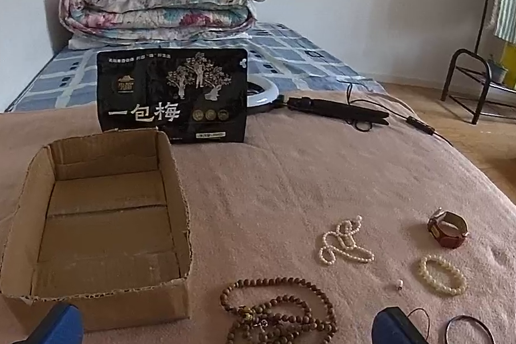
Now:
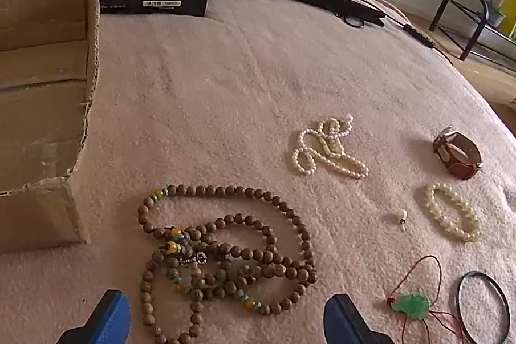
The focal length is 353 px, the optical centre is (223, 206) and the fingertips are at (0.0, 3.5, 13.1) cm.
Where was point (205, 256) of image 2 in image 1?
[266, 322]
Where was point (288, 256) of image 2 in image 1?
[318, 318]
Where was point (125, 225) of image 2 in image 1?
[211, 306]
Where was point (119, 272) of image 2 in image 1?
[211, 335]
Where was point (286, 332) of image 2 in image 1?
out of view
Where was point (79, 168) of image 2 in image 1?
[191, 272]
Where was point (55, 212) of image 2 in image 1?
[176, 300]
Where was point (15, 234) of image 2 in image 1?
[149, 314]
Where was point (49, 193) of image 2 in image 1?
[175, 288]
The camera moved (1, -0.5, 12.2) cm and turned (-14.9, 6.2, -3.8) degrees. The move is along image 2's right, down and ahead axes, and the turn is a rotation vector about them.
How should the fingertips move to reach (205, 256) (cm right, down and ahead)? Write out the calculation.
Same point in image 1: (266, 322)
Lens distortion: too large to triangulate
Depth by eye ≈ 19.4 cm
Right of the camera = (x − centre x) × depth / focal length = (205 − 223) × 19.4 / 353 = -1.0 cm
Down from the camera = (y − centre y) × depth / focal length = (256 − 206) × 19.4 / 353 = 2.7 cm
Offset = (right, down, depth) − fingertips = (-1.0, 2.7, 19.4) − (0.0, 3.5, 13.1) = (-1.0, -0.8, 6.3) cm
Would the fingertips close on that exact spot? no
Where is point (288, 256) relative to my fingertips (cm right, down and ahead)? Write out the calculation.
Same point in image 1: (318, 318)
Lens distortion: too large to triangulate
Depth by eye ≈ 21.4 cm
Right of the camera = (x − centre x) × depth / focal length = (288 − 223) × 21.4 / 353 = 3.9 cm
Down from the camera = (y − centre y) × depth / focal length = (256 − 206) × 21.4 / 353 = 3.0 cm
Offset = (right, down, depth) − fingertips = (3.9, 3.0, 21.4) − (0.0, 3.5, 13.1) = (3.9, -0.5, 8.3) cm
Would the fingertips close on that exact spot? no
